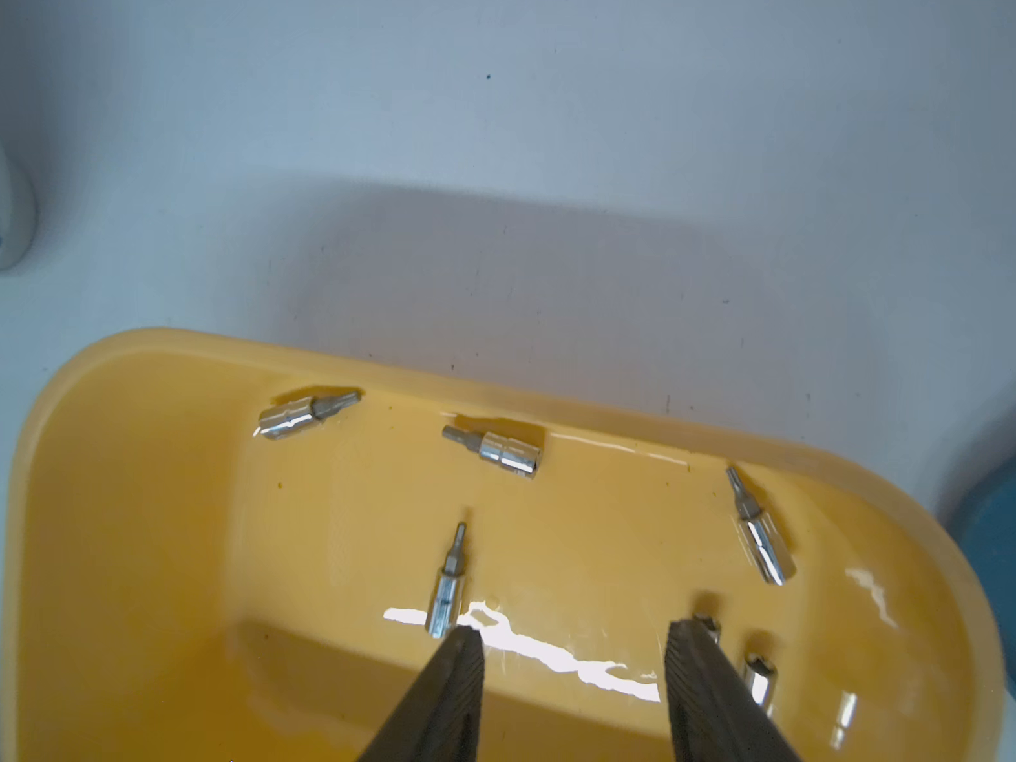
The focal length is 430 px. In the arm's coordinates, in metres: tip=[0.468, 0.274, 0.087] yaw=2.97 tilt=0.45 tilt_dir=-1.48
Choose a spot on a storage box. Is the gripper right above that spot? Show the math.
Storage box: at (96, 523)
Spot straight below the gripper: (568, 525)
Error right in the image: about -0.151 m
Error up in the image: about 0.008 m
Image right, in the arm's axes = (cos(yaw), sin(yaw)) = (cos(2.97), sin(2.97)) = (-0.985, 0.171)
Image up, in the arm's axes = (-sin(yaw), cos(yaw)) = (-0.171, -0.985)
Move = error right * image right + error up * image up = -0.151 * (-0.985, 0.171) + 0.008 * (-0.171, -0.985) = (0.147, -0.034) m
Target = tip + move = (0.468, 0.274) + (0.147, -0.034) = (0.615, 0.240) m
Length of the move = sqrt(0.147^2 + (-0.034)^2) = 0.151 m
Lined up (within 0.02 m)? 0.151 >= 0.02, so no
